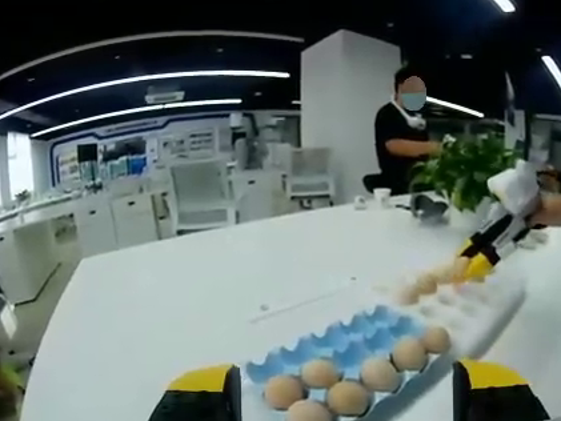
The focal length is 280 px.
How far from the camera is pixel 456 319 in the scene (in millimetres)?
339

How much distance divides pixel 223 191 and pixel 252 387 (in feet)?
6.002

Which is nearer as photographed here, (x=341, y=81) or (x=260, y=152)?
(x=341, y=81)

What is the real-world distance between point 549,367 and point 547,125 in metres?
5.841

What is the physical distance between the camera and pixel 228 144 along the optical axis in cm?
778.9

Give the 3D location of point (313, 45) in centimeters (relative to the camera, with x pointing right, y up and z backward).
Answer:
(36.5, 242.0, -364.3)

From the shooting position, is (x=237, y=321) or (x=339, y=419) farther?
(x=237, y=321)

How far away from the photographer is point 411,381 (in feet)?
0.904

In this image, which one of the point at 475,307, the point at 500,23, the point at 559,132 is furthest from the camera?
the point at 559,132

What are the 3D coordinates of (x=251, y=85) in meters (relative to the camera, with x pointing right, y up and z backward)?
(-0.787, 2.887, -6.162)

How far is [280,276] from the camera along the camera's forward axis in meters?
0.622

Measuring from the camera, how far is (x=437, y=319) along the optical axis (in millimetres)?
348

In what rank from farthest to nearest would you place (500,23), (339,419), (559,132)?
(559,132)
(500,23)
(339,419)

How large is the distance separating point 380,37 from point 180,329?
166.16 inches

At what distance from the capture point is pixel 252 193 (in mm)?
2600

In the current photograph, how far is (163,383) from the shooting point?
317 millimetres

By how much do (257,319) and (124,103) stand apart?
7.051 meters

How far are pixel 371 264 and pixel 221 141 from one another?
765.8cm

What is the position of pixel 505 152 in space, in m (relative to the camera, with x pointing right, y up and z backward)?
(0.682, 0.202, -0.662)

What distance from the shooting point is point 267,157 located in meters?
3.718

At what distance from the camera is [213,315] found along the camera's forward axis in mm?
485

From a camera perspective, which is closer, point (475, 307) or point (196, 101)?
point (475, 307)

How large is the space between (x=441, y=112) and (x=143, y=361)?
19.439 ft
